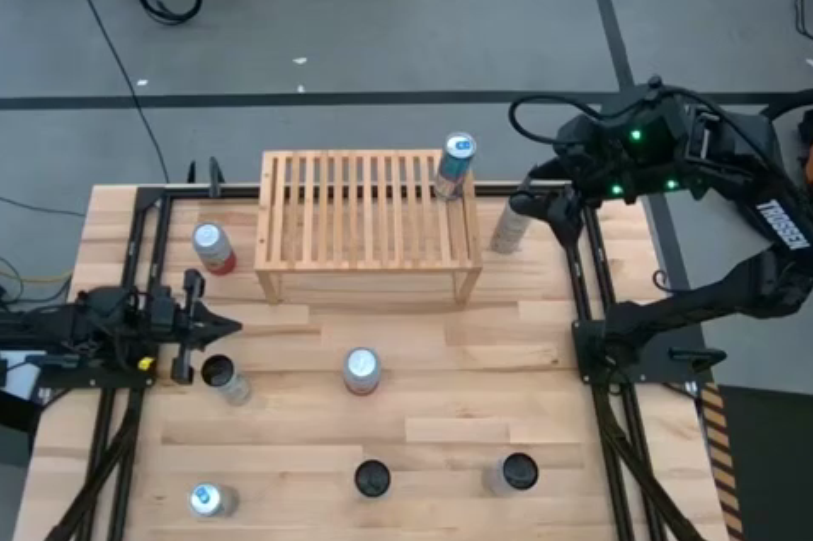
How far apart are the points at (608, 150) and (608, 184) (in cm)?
4.0
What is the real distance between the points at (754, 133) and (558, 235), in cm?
20.9
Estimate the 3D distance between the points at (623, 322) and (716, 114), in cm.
41.4
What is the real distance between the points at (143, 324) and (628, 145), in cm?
71.3
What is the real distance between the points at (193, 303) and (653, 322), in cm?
73.6
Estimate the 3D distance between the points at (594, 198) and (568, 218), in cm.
6.0
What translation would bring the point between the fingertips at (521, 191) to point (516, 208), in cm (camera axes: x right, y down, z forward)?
-1.4, 2.6, -2.4
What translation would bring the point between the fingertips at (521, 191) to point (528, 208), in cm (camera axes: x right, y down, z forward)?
-0.4, 2.8, -4.3
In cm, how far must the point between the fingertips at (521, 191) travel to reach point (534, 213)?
5.7
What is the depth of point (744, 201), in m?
0.579
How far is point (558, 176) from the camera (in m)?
0.734
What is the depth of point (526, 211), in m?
0.706
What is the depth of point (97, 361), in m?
0.914
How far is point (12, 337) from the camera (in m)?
0.863
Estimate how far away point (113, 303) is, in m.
0.782
